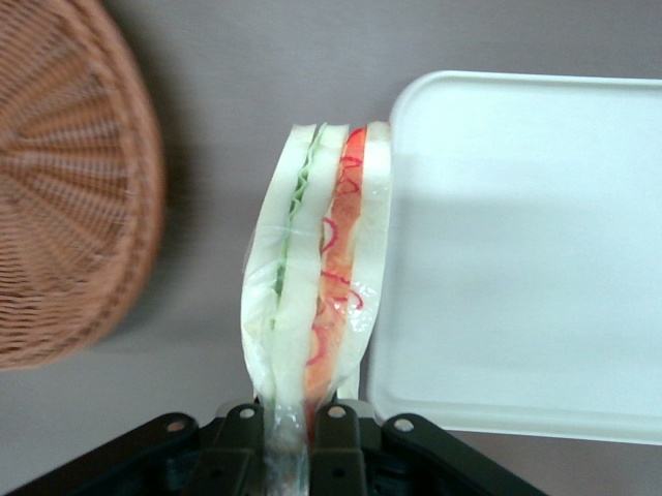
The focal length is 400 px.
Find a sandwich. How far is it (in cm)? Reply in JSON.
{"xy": [320, 262], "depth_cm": 13.8}
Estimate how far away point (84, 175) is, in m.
0.27
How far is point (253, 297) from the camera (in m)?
0.13
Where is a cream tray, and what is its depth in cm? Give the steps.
Pixel: (528, 248)
Edges: (513, 434), (528, 75)
Apparent size = sqrt((528 - 513)**2 + (434 - 75)**2) = 359 px
Real size ~ 27.2 cm
Distance = focal length * real size / apparent size = 400 * 27.2 / 359 = 30.3 cm
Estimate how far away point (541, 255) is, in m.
0.28
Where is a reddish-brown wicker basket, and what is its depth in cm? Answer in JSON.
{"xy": [61, 207], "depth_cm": 28.0}
